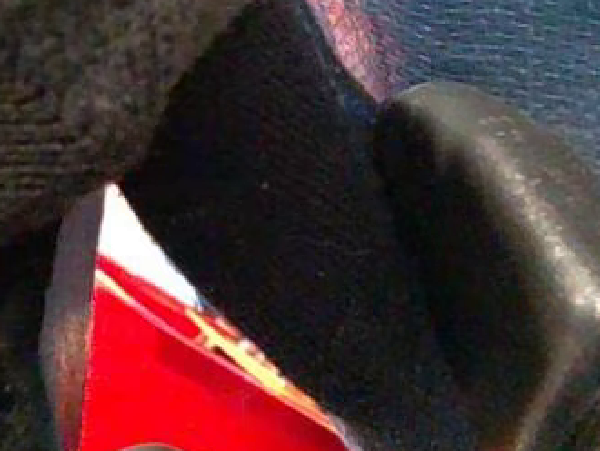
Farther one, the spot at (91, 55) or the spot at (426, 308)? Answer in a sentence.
The more distant is the spot at (426, 308).
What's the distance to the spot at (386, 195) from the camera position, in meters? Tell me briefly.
0.089 m from the camera.
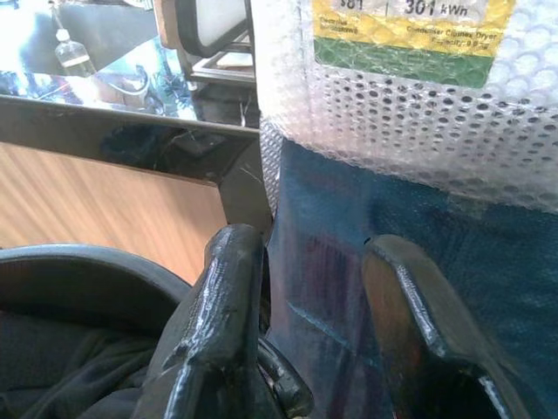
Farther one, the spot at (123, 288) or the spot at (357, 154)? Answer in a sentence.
The more distant is the spot at (357, 154).
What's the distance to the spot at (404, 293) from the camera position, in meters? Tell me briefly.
0.070 m from the camera.
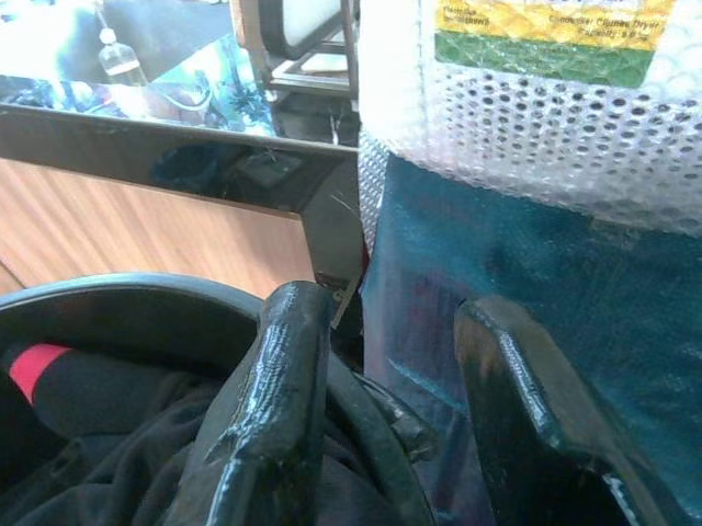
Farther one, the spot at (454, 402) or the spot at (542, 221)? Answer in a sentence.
The more distant is the spot at (454, 402).
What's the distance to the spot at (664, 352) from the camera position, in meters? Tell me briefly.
0.246 m from the camera.
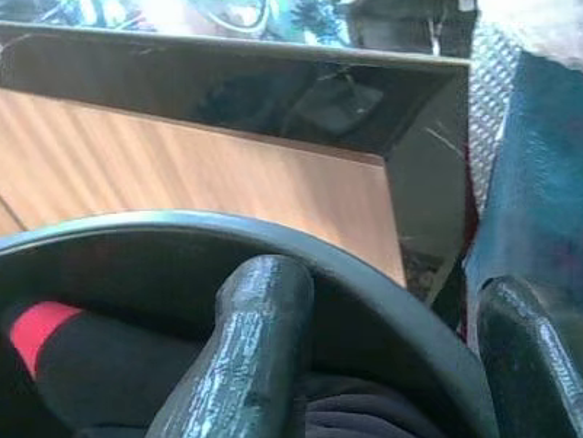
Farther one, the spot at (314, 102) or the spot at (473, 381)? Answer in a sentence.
The more distant is the spot at (314, 102).
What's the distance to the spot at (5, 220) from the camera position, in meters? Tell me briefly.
1.085 m from the camera.
